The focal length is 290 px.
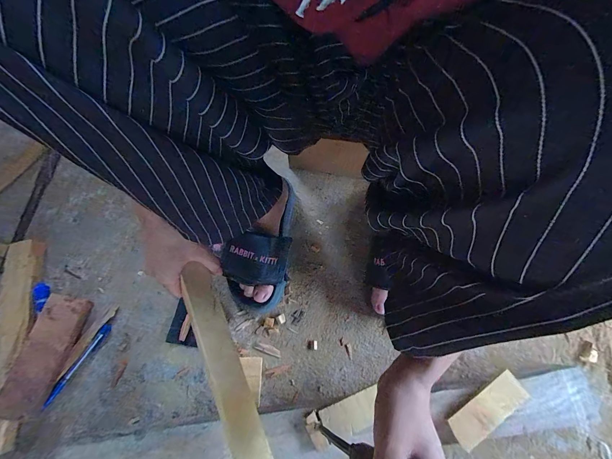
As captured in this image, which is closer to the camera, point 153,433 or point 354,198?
point 153,433

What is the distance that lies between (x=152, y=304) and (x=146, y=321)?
0.029m

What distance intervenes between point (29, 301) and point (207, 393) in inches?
13.79

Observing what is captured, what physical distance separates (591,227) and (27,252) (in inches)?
29.66

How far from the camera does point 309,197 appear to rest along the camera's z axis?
0.582m

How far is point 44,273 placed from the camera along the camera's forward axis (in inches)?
20.54

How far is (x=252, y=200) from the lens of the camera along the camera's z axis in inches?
12.75

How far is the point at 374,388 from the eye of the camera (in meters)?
0.402

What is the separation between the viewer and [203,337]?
35.7 cm

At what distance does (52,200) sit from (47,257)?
13.2 cm

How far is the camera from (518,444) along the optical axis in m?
0.429

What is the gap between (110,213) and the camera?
0.581m

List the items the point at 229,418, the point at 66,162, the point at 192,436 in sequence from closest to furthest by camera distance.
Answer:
the point at 229,418 < the point at 192,436 < the point at 66,162

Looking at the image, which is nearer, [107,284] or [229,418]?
[229,418]

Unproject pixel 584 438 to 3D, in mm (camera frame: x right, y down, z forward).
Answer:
(417, 313, 433)

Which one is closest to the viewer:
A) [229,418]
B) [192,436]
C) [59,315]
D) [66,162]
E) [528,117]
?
[528,117]

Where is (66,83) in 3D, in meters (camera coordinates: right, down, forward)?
(-0.123, -0.075, 0.148)

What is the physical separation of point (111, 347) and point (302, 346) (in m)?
0.319

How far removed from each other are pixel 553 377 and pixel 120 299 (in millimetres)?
693

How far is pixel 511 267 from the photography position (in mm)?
163

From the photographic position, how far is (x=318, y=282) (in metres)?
0.522

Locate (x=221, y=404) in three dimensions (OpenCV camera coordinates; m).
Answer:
(-0.099, 0.206, 0.340)

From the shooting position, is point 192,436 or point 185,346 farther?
point 185,346
